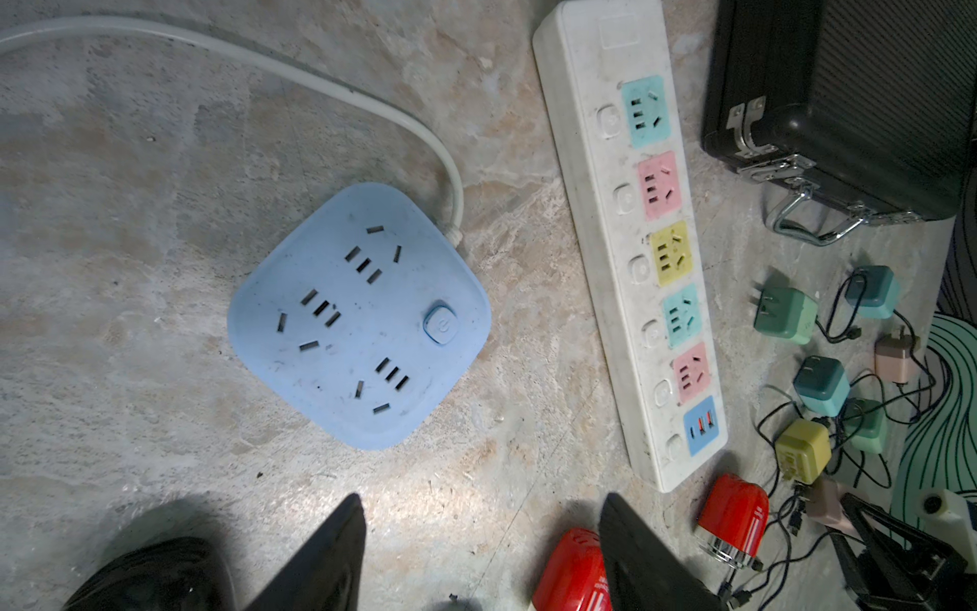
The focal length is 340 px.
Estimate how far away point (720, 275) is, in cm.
29.8
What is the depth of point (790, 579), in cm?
39.2
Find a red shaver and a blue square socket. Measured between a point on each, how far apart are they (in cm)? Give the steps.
Red shaver: at (571, 571), depth ~ 23.0 cm
Blue square socket: at (360, 318), depth ~ 15.3 cm
Difference in the image plane ~ 19.7 cm
Depth difference = 23.0 - 15.3 = 7.7 cm
Distance = sqrt(difference in the image plane**2 + depth difference**2) = sqrt(19.7**2 + 7.7**2) = 21.2 cm
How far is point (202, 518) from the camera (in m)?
0.162
